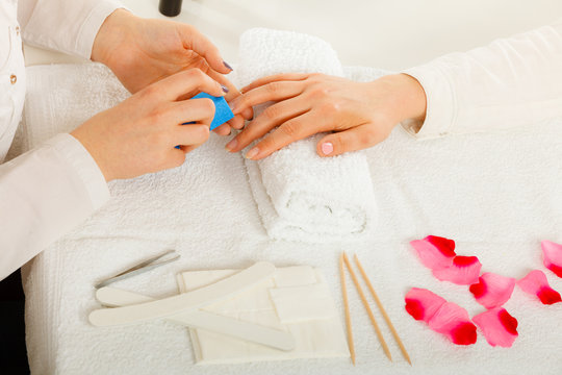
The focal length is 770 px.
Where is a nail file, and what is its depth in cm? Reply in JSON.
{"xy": [206, 320], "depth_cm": 66.0}
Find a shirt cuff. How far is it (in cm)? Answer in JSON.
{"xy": [82, 167], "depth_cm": 68.2}
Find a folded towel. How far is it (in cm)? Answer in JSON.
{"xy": [298, 166], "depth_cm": 72.4}
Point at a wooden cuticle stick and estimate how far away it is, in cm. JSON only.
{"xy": [383, 310], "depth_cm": 71.2}
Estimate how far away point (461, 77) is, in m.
0.852
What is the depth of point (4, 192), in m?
0.652
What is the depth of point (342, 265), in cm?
73.5
